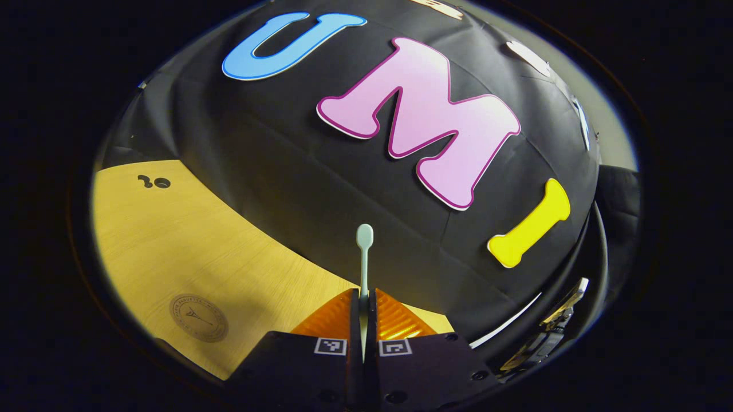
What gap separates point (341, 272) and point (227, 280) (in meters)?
0.272

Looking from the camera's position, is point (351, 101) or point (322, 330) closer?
point (322, 330)

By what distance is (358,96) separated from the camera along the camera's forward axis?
26.8cm

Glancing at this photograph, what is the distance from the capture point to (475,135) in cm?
29.0

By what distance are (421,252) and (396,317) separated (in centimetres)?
31.5

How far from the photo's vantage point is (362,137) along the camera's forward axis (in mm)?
296

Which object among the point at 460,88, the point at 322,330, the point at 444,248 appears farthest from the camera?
the point at 444,248

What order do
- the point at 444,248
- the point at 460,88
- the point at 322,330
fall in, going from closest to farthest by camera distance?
the point at 322,330, the point at 460,88, the point at 444,248

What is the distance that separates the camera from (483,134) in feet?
0.945

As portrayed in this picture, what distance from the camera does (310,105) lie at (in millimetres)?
273

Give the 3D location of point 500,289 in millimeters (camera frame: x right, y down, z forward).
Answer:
(434, 290, 421)

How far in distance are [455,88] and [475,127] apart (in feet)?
0.336

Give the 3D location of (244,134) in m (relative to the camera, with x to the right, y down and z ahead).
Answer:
(-0.256, -0.184, 0.294)

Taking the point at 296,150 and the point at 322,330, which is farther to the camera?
the point at 296,150

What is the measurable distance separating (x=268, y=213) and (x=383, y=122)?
0.327 metres

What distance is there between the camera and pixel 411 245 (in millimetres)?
379

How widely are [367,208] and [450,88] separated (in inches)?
12.94

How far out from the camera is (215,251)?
0.847ft

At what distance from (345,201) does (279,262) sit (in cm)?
22.0

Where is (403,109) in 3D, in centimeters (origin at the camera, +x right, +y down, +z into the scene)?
(6.7, -20.6, 27.7)

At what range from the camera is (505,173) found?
1.032 ft

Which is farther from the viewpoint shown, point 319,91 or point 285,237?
point 285,237

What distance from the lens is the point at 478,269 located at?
0.398 m
